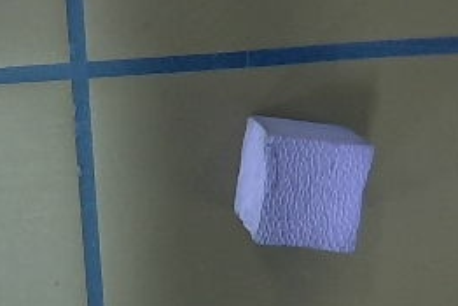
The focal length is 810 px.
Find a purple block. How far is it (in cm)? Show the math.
Location: (308, 187)
Endpoints: (238, 176), (365, 194)
Size in pixels = √((365 − 238)² + (194 − 176)²) = 128 px
Physical size ≈ 7.3 cm
Depth = focal length × physical size ÷ size in pixels = 810 × 7.3 ÷ 128 = 46.2 cm
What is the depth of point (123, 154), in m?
0.481
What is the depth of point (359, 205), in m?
0.423
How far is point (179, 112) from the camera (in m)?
0.477
